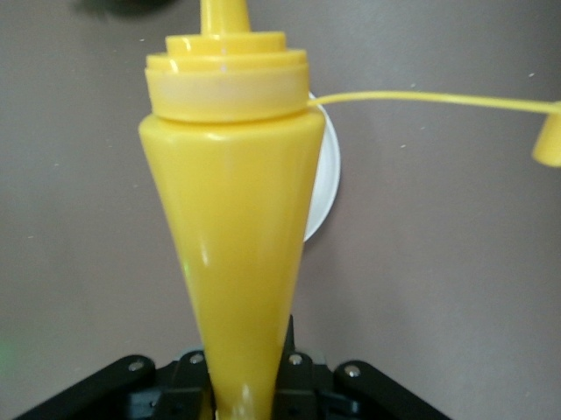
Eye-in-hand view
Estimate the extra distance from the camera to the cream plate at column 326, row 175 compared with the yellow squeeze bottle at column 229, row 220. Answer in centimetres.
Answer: 25.6 cm.
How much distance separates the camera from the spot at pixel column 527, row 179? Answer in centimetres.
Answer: 30.4 cm.
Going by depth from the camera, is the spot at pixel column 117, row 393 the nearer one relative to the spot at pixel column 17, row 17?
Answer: Yes.
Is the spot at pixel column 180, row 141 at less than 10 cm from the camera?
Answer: Yes.
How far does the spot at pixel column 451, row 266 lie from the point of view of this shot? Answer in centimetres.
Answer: 32.3 cm.
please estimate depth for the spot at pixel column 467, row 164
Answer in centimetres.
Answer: 31.6 cm.
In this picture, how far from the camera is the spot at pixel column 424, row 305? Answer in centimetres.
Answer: 33.1 cm.
